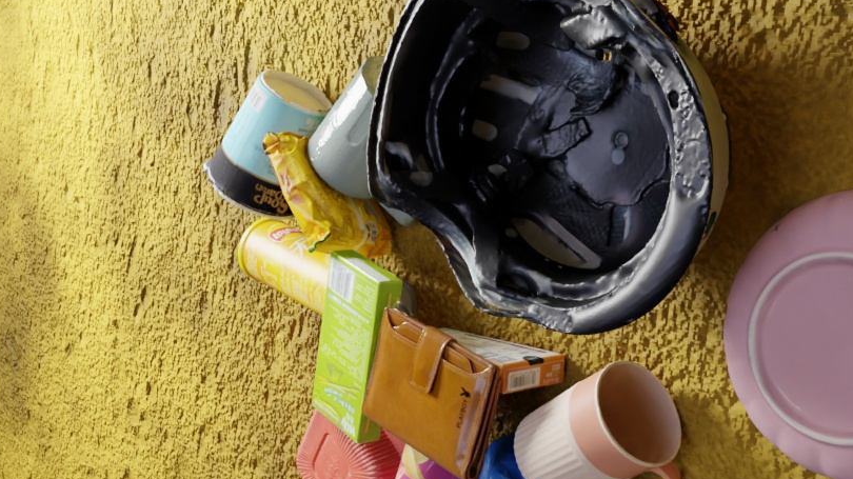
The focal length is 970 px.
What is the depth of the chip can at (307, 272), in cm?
97.7
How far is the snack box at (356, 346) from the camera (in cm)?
86.9
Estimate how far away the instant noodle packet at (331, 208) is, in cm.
91.4
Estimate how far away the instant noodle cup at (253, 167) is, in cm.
97.9
